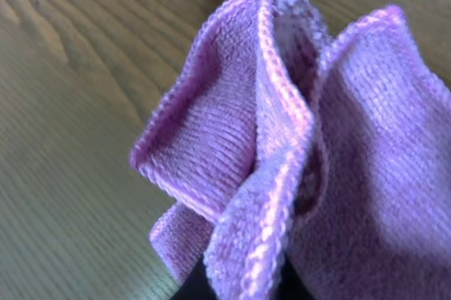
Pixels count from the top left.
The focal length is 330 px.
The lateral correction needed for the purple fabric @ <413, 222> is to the right.
